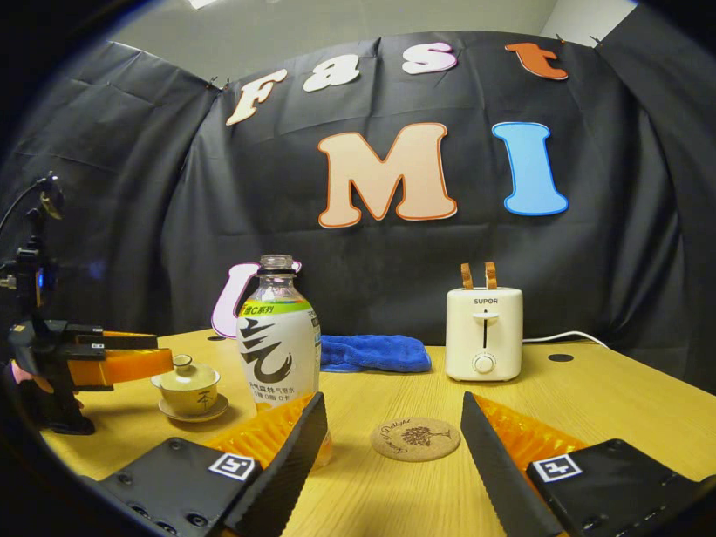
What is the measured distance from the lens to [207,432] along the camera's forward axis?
0.759ft

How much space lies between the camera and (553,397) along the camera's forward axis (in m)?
0.283

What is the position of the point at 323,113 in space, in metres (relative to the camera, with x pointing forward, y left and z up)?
(0.812, 0.136, 0.593)

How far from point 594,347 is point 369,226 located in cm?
69.2

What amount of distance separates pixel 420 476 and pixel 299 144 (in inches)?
38.45

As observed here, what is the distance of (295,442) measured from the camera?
3.47 inches

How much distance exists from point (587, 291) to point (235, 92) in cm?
167.6

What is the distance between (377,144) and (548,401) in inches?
31.56

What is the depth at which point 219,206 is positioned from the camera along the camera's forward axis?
37.58 inches

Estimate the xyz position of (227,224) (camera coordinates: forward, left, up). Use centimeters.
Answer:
(93.2, 48.2, 18.2)

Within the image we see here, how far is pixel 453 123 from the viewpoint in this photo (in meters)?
0.653

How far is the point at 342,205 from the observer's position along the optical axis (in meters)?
0.773

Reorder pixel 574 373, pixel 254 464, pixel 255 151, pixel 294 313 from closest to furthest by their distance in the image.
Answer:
pixel 254 464 → pixel 294 313 → pixel 574 373 → pixel 255 151

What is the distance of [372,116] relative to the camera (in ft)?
2.455

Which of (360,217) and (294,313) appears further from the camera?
(360,217)

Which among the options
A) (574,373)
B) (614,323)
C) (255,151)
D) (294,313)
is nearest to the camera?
(294,313)

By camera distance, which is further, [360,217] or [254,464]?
[360,217]

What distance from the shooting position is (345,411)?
32.8 centimetres

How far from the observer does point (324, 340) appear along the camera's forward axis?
537 mm

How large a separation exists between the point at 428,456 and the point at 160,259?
1337 mm

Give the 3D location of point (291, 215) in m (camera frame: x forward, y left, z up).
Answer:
(0.830, 0.207, 0.183)

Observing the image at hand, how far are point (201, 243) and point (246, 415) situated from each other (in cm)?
89.4

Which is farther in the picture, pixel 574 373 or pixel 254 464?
pixel 574 373
